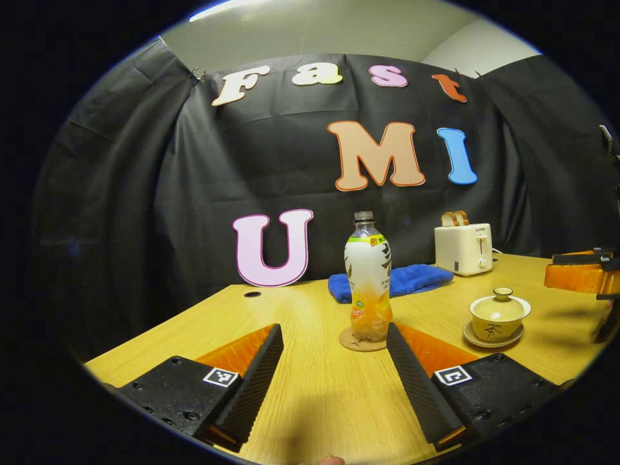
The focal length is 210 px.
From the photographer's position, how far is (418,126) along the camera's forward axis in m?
0.69

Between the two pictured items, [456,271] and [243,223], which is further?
[243,223]

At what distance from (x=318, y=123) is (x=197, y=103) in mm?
617

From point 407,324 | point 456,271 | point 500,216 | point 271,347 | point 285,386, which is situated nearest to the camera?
point 271,347

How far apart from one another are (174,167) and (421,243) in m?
1.03

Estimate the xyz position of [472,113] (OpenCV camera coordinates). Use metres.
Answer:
(0.825, -0.736, 0.655)

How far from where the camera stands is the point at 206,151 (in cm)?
70.9

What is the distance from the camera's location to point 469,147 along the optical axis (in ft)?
2.18

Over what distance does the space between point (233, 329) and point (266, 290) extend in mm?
290

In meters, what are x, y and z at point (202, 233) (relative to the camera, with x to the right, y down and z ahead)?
(-0.408, 0.002, 0.707)

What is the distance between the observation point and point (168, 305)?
0.67 metres

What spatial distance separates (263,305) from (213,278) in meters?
0.34

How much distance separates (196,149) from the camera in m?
0.70

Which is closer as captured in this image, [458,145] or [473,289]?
[473,289]

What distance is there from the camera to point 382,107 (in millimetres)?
693

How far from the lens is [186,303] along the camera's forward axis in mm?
671

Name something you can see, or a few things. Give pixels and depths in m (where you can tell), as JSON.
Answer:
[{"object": "coaster", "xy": [363, 345], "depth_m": 0.248}, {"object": "tabletop", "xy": [322, 400]}]

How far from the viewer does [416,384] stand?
60 millimetres
